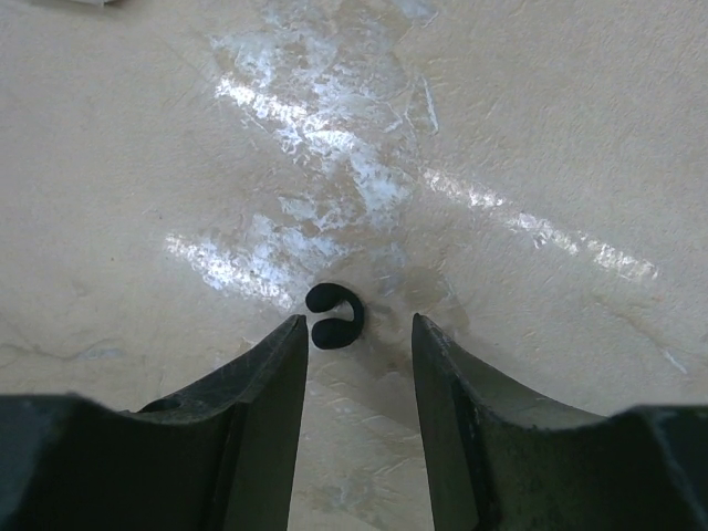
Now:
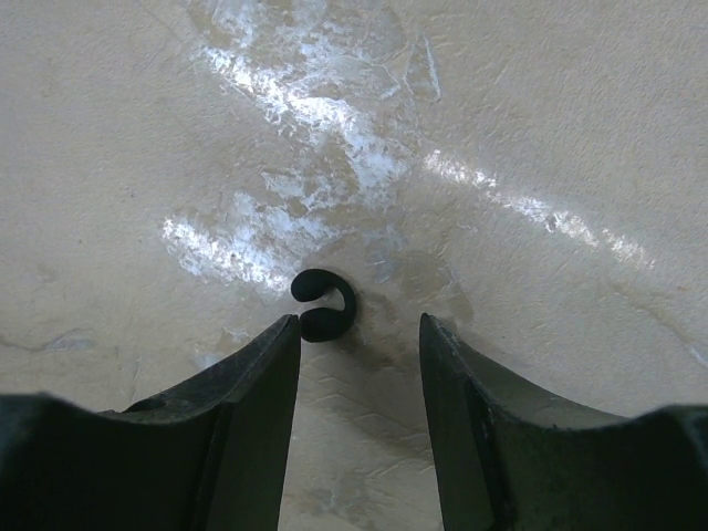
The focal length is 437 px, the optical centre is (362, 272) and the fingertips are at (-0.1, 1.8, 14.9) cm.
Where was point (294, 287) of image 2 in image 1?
[308, 299]
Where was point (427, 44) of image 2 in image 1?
[426, 84]
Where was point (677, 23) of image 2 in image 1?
[643, 67]
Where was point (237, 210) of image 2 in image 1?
[256, 231]
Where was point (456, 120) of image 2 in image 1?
[452, 150]
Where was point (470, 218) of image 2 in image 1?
[466, 237]
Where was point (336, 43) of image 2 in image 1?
[345, 83]
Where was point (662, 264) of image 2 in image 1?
[637, 277]
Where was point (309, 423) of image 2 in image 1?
[320, 424]
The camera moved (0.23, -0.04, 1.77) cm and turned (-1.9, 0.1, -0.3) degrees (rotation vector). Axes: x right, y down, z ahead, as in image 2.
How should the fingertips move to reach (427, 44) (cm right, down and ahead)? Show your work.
In image 1: (426, 84)
Lens distortion: small
With the camera's turn undone = (426, 84) rotated by (1.9, -0.1, 0.3) degrees = (427, 67)
Shift in y = 67 - 44 = 23 px
Pixels from centre = 67 - 272 = -205 px
Depth = (focal length * move down - pixels from centre * move ahead) / shift = (437 * (-0.04) - (-205) * 1.77) / 23 = (-17.48 - (-362.85)) / 23 = 345.37 / 23 = 15.0 cm
Right of the camera = (x - centre x) * depth / focal length = (427 - 362) * 15.0 / 437 = 2.2 cm
Down from the camera = (y - centre y) * depth / focal length = (44 - 272) * 15.0 / 437 = -7.8 cm
Offset = (right, down, depth) - fingertips = (2.2, -7.8, 15.0) - (-0.1, 1.8, 14.9) = (2.3, -9.6, 0.1) cm
Would the fingertips close on that exact spot? no
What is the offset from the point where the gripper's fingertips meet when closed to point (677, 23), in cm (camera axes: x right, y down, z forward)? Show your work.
In image 1: (643, 67)
Lens distortion: small
With the camera's turn undone = (643, 67) rotated by (1.9, -0.1, 0.3) degrees = (648, 51)
Shift in x = 648 - 677 = -29 px
Pixels from centre = 648 - 362 = 286 px
Depth = (focal length * move right - pixels from centre * move ahead) / shift = (437 * 0.23 - 286 * 1.77) / (-29) = (100.51 - 506.22) / (-29) = -405.71 / (-29) = 14.0 cm
Right of the camera: about 10.2 cm
Down from the camera: about -8.1 cm
Offset = (right, down, depth) - fingertips = (10.2, -8.1, 14.0) - (-0.1, 1.8, 14.9) = (10.3, -9.9, -0.9) cm
Would the fingertips close on that exact spot? no
